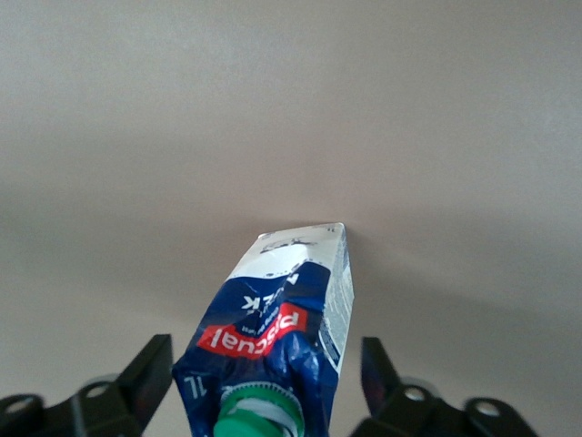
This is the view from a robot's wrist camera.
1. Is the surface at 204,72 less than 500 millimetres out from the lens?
Yes
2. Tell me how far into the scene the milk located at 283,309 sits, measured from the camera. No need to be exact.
~15 centimetres
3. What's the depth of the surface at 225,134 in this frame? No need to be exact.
~29 centimetres
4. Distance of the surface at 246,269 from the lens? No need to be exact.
~20 centimetres
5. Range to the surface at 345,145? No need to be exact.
~28 centimetres
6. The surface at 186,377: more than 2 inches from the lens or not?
Yes
